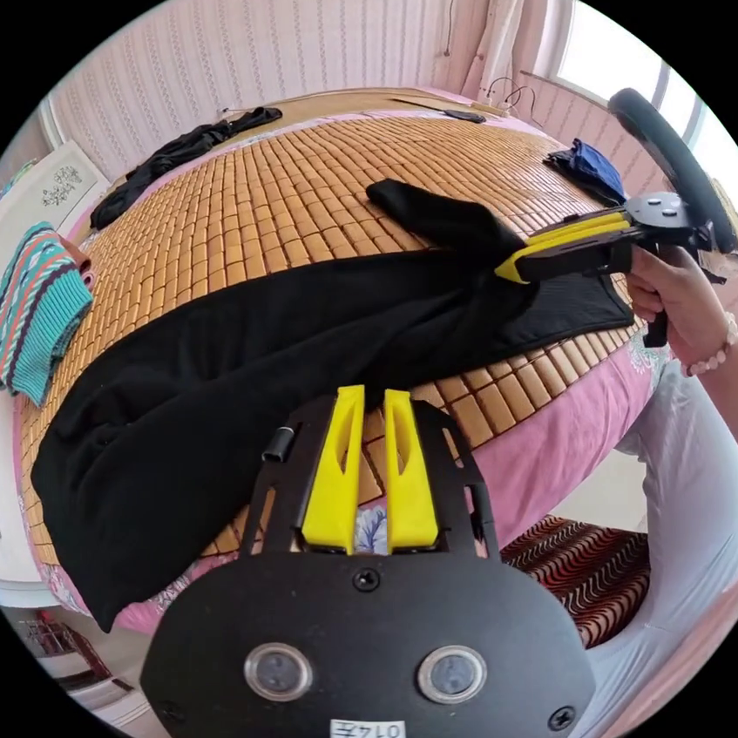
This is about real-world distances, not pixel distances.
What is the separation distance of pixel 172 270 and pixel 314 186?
0.677ft

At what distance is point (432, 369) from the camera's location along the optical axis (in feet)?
0.543

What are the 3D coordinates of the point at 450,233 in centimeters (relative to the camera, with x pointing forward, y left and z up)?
(20.5, -7.5, 12.8)

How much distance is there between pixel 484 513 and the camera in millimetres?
62

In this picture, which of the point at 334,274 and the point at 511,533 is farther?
the point at 334,274

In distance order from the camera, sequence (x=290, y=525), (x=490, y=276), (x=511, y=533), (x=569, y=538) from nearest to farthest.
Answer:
(x=290, y=525) → (x=511, y=533) → (x=490, y=276) → (x=569, y=538)

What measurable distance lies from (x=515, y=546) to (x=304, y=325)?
489 mm

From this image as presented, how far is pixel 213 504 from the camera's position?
127 millimetres

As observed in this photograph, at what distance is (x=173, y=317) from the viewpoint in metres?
0.188

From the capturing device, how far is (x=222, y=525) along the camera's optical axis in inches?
4.95

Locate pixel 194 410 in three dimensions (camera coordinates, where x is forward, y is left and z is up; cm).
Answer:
(14.3, 12.1, -2.7)

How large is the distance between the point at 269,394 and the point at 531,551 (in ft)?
1.504

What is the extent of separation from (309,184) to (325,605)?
15.52 inches

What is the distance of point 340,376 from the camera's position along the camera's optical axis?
6.39 inches

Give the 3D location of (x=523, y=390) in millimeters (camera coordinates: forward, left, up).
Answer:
(162, -116, -15)

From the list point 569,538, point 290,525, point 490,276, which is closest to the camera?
point 290,525

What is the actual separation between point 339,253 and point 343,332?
3.65 inches

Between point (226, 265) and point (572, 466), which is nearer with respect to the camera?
point (572, 466)

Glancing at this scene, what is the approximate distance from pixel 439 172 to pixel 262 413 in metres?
0.401

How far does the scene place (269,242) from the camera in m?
0.226

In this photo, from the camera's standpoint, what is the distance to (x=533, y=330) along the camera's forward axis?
0.586 feet

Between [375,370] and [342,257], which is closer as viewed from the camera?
[375,370]

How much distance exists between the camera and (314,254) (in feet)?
0.704
